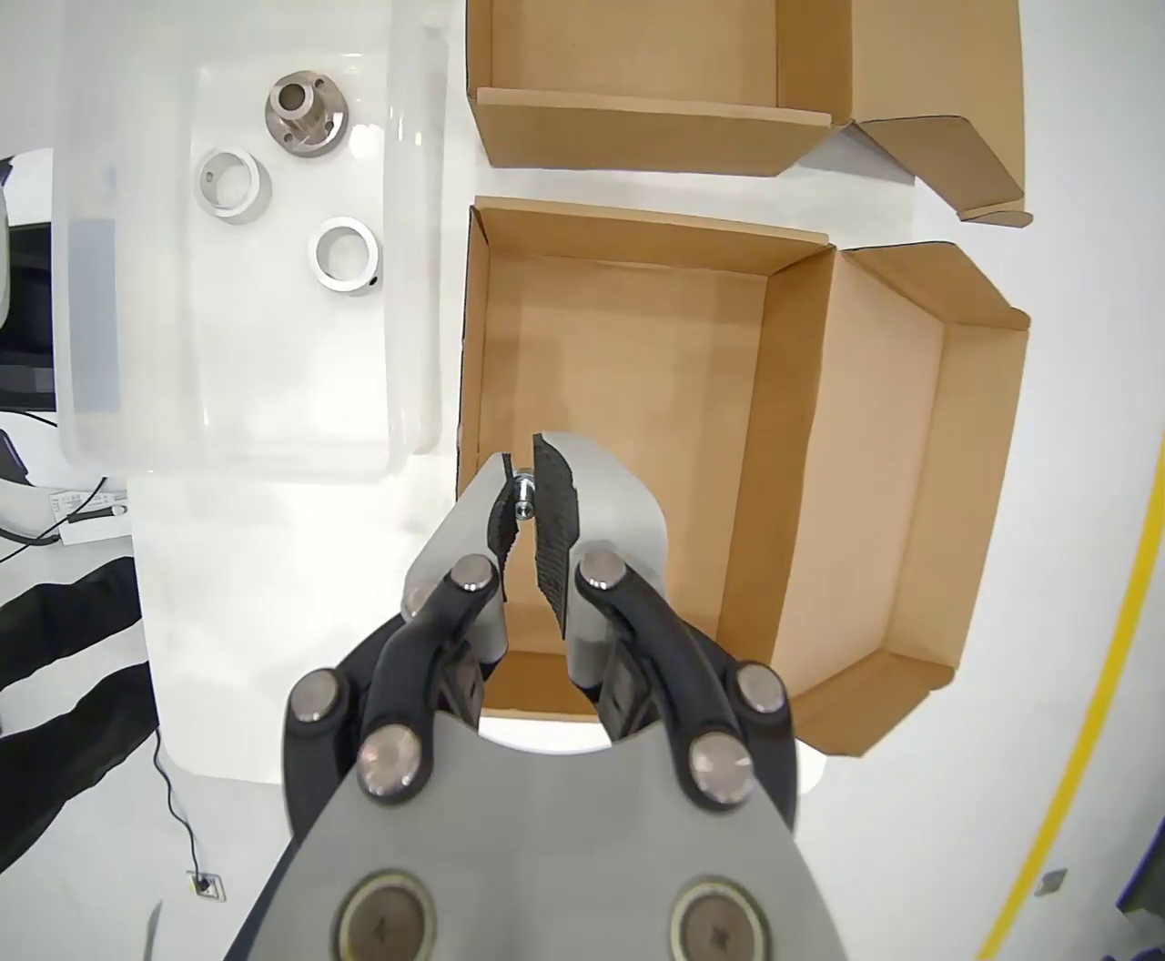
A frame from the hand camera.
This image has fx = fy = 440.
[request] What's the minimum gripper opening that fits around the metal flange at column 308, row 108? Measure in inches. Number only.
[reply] 2.1
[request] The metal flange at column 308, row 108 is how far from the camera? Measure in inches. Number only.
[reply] 10.6
